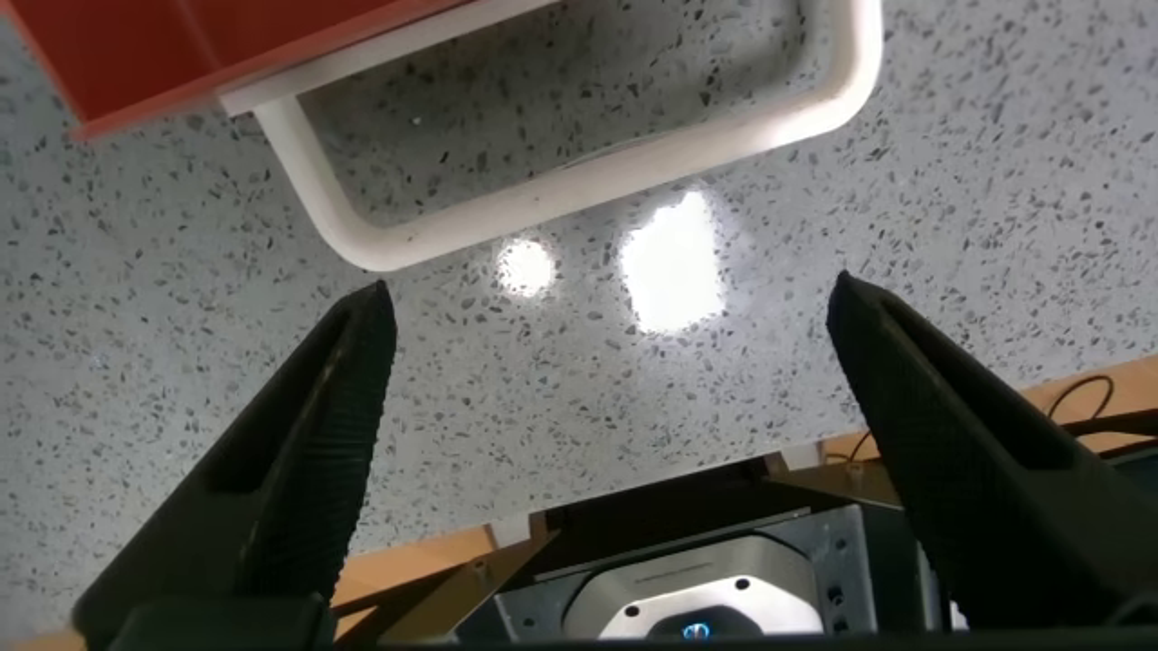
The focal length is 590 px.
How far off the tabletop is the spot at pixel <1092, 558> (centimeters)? 14.0 centimetres
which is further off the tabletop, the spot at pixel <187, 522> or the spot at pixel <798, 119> the spot at pixel <187, 522>
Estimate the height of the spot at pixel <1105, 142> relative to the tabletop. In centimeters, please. 0.0 centimetres
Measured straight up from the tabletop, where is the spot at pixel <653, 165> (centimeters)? 3.3 centimetres
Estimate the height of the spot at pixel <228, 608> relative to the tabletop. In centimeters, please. 14.1 centimetres
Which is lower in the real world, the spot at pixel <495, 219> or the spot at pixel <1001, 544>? the spot at pixel <495, 219>
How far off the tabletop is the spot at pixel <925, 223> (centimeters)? 0.0 centimetres
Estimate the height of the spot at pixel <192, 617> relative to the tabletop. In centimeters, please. 14.2 centimetres
